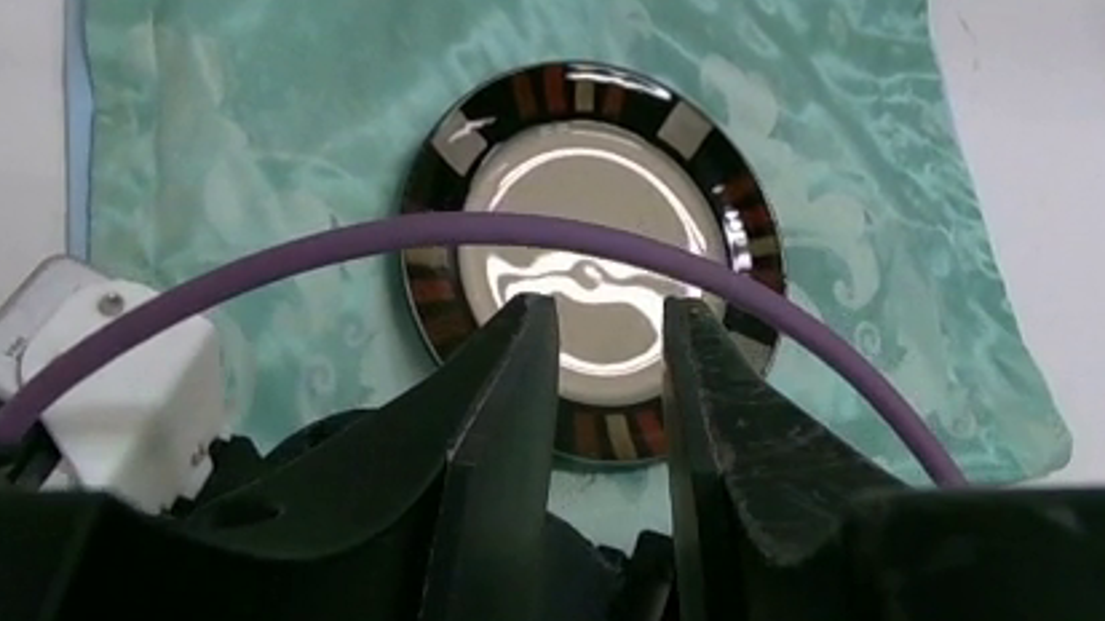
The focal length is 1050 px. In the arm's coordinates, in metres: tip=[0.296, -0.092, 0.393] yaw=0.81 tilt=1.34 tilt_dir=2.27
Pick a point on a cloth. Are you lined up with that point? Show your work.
Cloth: pixel (290, 22)
Where the gripper would land if it went straight down: (278, 554)
Gap right in the image ≈ -0.030 m
Gap up in the image ≈ 0.260 m
Image right, in the arm's axes = (cos(yaw), sin(yaw)) = (cos(0.81), sin(0.81)) = (0.689, 0.724)
Image up, in the arm's axes = (-sin(yaw), cos(yaw)) = (-0.724, 0.689)
Move = gap right × image right + gap up × image up = -0.030 × (0.689, 0.724) + 0.260 × (-0.724, 0.689) = (-0.209, 0.157) m
Target = tip + move = (0.296, -0.092) + (-0.209, 0.157) = (0.087, 0.065) m
Length of the move = √((-0.209)² + 0.157²) = 0.261 m
Lined up (within 0.02 m)? 0.261 ≥ 0.02, so no
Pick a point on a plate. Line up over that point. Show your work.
Plate: pixel (579, 143)
Where the gripper would land if it went straight down: (278, 554)
Gap right in the image ≈ 0.134 m
Gap up in the image ≈ 0.227 m
Image right, in the arm's axes = (cos(yaw), sin(yaw)) = (cos(0.81), sin(0.81)) = (0.689, 0.724)
Image up, in the arm's axes = (-sin(yaw), cos(yaw)) = (-0.724, 0.689)
Move = gap right × image right + gap up × image up = 0.134 × (0.689, 0.724) + 0.227 × (-0.724, 0.689) = (-0.072, 0.253) m
Target = tip + move = (0.296, -0.092) + (-0.072, 0.253) = (0.224, 0.161) m
Length of the move = √((-0.072)² + 0.253²) = 0.263 m
Lined up before the move (within 0.02 m)? 0.263 ≥ 0.02, so no
